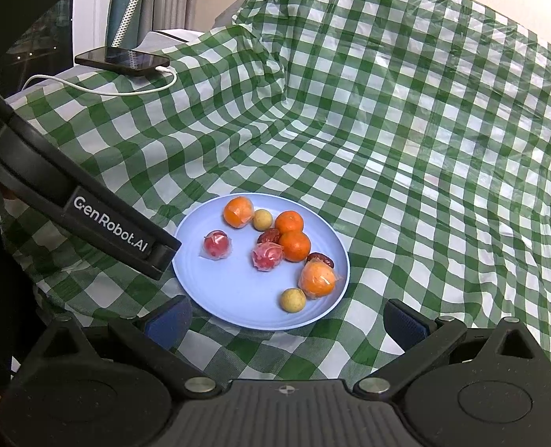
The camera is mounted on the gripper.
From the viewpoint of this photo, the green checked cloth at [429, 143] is 22.5 in away.
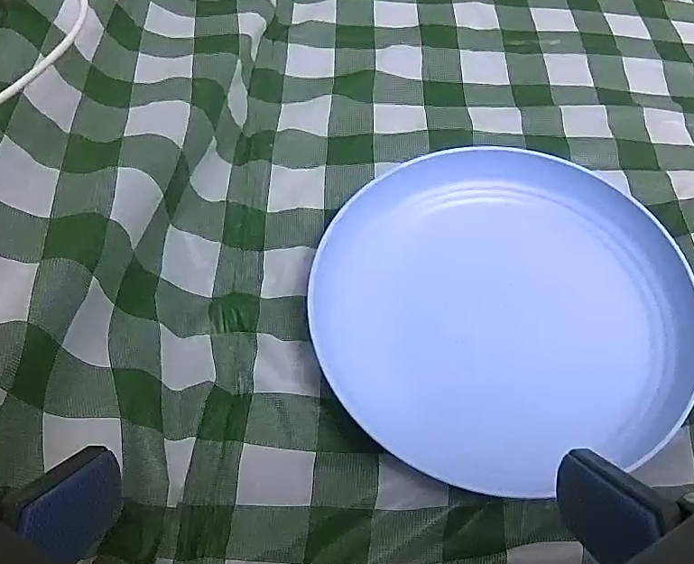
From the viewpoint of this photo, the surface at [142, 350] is 11.5 in away.
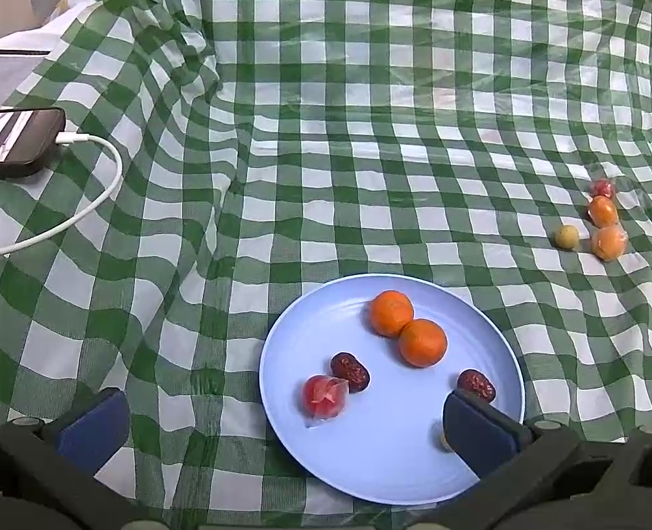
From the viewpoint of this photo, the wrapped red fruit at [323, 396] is 12.5 in away.
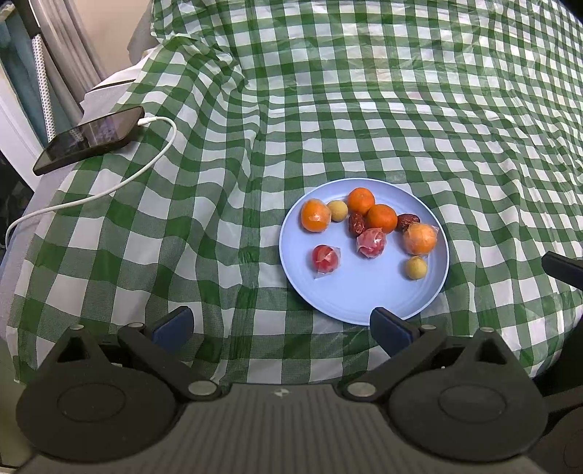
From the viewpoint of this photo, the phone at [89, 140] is 9.3 in away.
